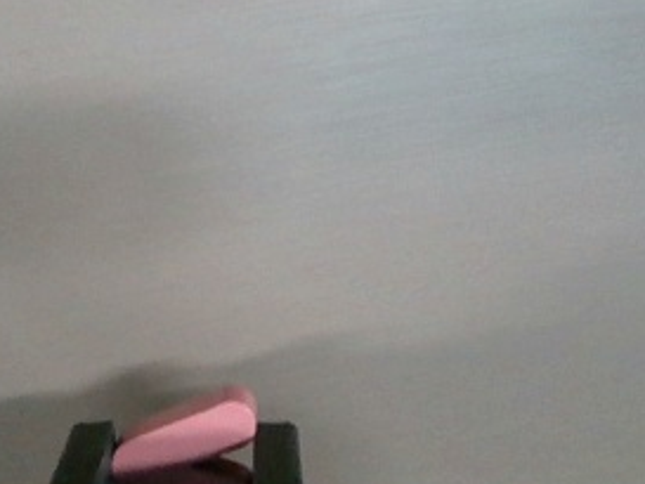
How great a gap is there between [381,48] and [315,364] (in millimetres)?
67

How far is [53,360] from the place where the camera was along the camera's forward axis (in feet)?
0.600

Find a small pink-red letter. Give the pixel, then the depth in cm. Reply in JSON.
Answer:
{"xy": [185, 433], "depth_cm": 15.0}

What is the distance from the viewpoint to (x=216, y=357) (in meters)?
0.190

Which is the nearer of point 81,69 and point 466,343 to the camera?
point 81,69

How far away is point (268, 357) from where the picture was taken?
19.2cm

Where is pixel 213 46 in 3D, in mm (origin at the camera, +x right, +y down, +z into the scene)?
(-22, -39, 180)

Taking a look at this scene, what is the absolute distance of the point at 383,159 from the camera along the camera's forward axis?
191mm

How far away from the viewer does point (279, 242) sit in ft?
0.620

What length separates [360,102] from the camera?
0.188 meters

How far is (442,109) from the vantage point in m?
0.192

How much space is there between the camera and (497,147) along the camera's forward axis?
196 mm

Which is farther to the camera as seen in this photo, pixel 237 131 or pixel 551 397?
pixel 551 397

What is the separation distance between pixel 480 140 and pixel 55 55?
0.089m

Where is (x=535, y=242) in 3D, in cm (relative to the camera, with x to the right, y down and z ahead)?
(4.5, 0.0, 20.1)

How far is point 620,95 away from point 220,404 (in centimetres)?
11.1

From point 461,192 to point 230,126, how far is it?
2.01 inches

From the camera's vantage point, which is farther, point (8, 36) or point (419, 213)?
point (419, 213)
